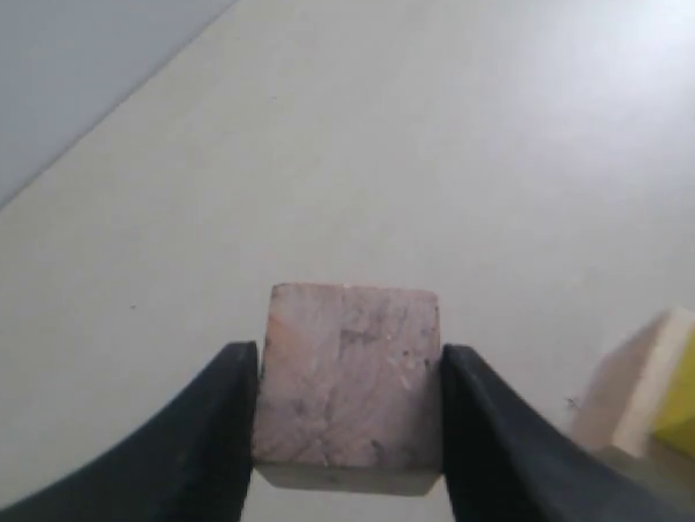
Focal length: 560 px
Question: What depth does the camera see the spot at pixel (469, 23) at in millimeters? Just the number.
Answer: 475

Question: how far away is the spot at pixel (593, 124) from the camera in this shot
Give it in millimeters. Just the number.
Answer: 426

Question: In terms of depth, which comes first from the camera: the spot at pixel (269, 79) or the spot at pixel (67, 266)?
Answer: spot at pixel (67, 266)

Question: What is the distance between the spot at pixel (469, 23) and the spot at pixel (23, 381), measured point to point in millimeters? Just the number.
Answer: 421

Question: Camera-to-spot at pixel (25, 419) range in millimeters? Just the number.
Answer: 317

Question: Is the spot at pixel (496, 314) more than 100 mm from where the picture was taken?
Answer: yep

